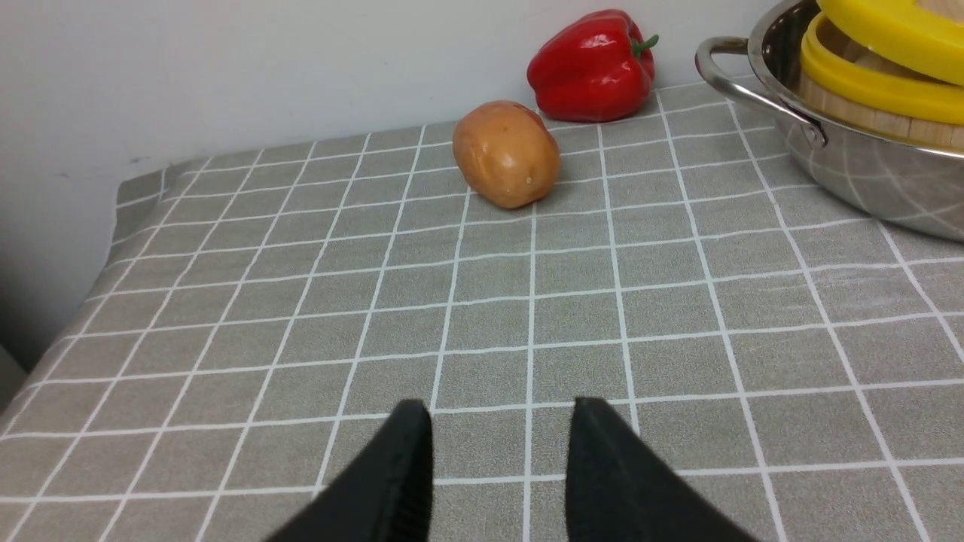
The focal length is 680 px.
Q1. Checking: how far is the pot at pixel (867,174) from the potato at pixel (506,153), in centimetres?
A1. approx 18.9 cm

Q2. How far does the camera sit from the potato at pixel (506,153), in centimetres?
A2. I'd estimate 40.5 cm.

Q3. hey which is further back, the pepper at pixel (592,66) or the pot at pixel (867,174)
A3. The pepper is farther.

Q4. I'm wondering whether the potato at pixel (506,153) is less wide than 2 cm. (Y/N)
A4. N.

